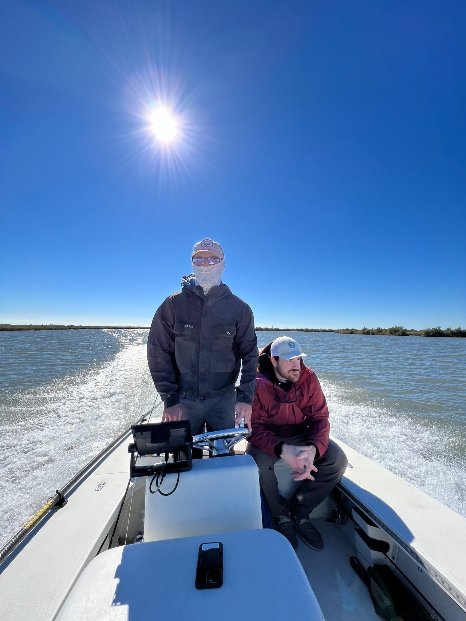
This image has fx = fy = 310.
camera-to-red jacket at column 288, row 413 distance: 1.85 metres
the seated man at column 292, row 439 camera distance: 1.84 metres
